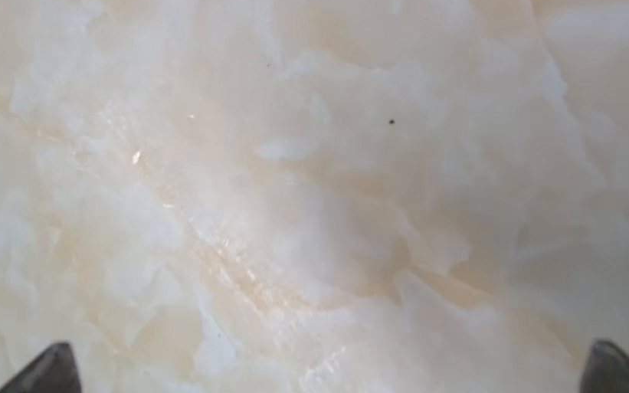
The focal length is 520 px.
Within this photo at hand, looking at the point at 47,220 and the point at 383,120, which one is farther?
the point at 47,220

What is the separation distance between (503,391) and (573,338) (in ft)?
0.08

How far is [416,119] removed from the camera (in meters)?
0.15

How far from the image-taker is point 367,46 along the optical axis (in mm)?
154

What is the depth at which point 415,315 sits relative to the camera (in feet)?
0.54

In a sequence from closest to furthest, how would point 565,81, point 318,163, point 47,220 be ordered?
point 565,81, point 318,163, point 47,220

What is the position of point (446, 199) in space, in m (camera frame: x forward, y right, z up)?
(0.156, 0.040, 0.000)

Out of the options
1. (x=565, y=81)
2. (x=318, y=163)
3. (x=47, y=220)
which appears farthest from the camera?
(x=47, y=220)

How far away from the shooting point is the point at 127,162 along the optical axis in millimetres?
179

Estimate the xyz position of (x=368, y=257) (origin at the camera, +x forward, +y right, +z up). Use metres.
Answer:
(0.165, 0.017, -0.016)

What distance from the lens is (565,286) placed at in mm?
153

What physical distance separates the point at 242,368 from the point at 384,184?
0.07m

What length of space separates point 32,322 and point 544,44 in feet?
0.63

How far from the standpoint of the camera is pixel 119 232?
0.601 ft

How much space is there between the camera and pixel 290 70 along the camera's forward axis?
0.16m

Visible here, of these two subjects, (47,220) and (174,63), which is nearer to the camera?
(174,63)

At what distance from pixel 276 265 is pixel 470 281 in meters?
0.06

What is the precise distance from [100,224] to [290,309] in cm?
7.2

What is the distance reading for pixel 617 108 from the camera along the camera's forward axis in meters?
0.14

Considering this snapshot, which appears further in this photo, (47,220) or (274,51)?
(47,220)

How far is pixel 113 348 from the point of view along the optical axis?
7.47 inches

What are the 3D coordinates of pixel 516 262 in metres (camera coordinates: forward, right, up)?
(0.155, 0.059, -0.017)

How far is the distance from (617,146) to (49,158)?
0.606 ft
